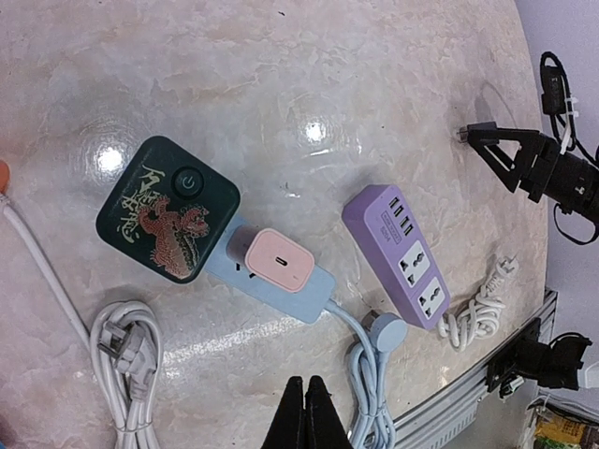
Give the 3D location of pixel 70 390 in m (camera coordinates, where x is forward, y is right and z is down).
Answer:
(0.191, -0.178, 0.128)

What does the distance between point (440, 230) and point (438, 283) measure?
0.069m

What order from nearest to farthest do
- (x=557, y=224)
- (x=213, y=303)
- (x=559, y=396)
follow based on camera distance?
(x=213, y=303) < (x=557, y=224) < (x=559, y=396)

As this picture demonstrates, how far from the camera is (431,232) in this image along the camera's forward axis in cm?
34.8

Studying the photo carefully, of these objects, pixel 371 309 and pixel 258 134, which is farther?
pixel 371 309

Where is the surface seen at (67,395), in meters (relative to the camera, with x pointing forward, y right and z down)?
(0.189, -0.182, 0.133)

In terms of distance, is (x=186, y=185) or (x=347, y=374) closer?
(x=186, y=185)

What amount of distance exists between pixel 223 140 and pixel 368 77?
0.157 m

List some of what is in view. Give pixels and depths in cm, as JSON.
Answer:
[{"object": "strip", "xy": [314, 292], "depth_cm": 25.2}, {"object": "plug", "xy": [278, 259], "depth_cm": 19.0}]

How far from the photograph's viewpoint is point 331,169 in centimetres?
28.1

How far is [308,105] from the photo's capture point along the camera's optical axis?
266mm

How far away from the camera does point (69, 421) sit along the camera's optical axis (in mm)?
189

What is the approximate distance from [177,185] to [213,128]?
0.105 m

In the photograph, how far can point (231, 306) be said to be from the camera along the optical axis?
0.250 m

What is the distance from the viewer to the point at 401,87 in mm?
314

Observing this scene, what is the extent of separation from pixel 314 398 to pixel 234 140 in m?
0.203

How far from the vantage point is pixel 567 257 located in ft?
1.797

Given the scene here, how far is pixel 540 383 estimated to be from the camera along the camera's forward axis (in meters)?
0.424
